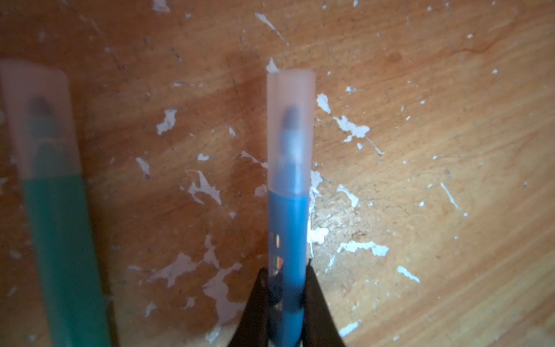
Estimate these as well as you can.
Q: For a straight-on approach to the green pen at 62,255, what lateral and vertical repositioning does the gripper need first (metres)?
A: 0.079 m left and 0.029 m up, then it's aligned.
